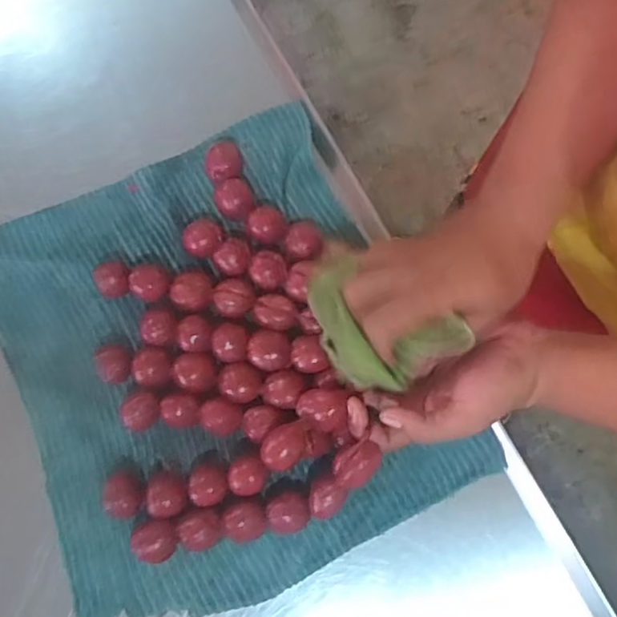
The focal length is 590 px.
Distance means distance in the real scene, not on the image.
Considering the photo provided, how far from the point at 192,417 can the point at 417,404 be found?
186 millimetres

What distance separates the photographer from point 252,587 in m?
0.49

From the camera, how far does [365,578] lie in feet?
2.08

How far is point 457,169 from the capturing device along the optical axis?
137.2 cm

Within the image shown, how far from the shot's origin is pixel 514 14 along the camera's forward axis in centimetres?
143.6

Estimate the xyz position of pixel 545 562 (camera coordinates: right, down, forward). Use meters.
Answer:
(0.250, 0.269, 0.626)

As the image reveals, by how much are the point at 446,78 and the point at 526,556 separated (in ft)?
3.68

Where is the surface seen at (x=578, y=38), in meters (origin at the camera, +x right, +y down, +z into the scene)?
(0.167, -0.167, 0.368)

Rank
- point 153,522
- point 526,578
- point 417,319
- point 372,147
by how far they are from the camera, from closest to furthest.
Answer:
point 417,319 → point 153,522 → point 526,578 → point 372,147

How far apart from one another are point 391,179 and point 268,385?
0.96 m

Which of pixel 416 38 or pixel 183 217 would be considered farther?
pixel 416 38

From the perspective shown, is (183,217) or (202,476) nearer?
(202,476)

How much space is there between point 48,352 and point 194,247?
0.533 feet

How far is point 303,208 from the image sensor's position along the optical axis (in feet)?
1.80

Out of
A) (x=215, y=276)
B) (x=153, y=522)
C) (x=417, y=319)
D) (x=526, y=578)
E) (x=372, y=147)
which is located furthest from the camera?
(x=372, y=147)

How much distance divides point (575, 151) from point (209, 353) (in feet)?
1.05

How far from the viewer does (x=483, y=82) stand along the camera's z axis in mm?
1401

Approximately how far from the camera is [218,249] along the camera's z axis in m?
0.52

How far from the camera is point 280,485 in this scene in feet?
1.65

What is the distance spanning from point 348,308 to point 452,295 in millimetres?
76

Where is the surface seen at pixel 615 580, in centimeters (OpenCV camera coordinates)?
(64.7, 57.2, 124.8)

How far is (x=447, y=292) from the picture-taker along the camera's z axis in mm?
430
